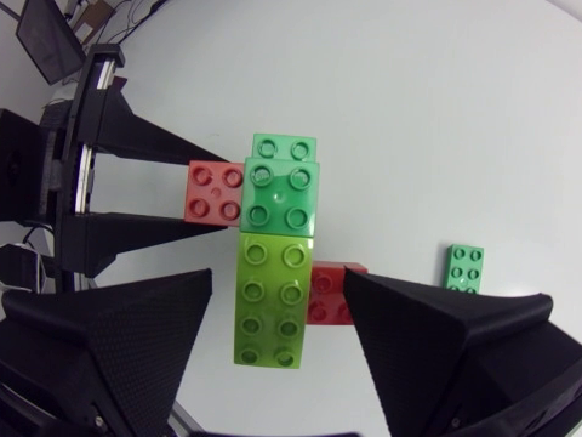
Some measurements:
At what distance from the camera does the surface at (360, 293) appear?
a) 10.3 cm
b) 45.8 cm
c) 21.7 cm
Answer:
a
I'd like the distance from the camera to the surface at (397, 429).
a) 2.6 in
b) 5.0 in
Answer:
a
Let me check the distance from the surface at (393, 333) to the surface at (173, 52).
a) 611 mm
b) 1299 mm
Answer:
a
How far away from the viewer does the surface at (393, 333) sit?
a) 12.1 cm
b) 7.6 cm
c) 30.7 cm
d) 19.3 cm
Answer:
b
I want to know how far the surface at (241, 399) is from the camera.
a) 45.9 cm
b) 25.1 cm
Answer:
b
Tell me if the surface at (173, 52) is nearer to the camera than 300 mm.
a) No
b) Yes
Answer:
a
